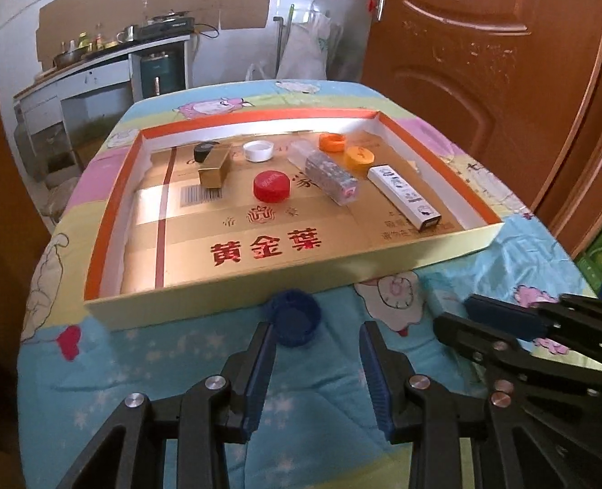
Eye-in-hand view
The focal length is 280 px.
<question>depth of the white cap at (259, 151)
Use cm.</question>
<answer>25.5</answer>
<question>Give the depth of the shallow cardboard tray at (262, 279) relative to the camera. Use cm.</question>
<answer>14.1</answer>
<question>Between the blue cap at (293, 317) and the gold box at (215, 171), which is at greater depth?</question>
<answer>gold box</answer>
